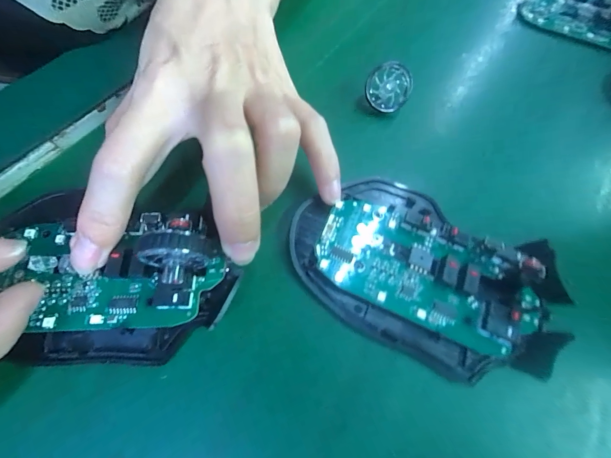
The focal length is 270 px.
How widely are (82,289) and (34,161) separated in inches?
3.26

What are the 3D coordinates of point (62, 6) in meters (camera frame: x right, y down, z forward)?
(-0.122, -0.112, 0.139)

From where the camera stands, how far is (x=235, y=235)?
103mm

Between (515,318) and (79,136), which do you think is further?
(79,136)

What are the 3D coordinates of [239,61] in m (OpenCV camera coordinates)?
(-0.028, -0.072, 0.119)

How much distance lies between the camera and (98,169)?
99 mm

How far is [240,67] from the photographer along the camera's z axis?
11.8cm

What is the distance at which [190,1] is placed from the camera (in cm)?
11.9

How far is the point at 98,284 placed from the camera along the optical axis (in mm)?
112

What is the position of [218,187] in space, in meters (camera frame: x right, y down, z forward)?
(-0.029, -0.014, 0.094)

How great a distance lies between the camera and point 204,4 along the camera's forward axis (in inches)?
4.69

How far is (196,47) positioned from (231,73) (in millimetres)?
17

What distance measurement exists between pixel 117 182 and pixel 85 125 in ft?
0.288

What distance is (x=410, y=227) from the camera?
0.128 m

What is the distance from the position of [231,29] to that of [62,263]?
12.3cm

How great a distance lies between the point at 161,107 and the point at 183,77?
0.016 metres

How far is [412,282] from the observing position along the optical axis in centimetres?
11.9

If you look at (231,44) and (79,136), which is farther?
(79,136)

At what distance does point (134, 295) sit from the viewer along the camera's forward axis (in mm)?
111

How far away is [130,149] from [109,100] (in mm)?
88
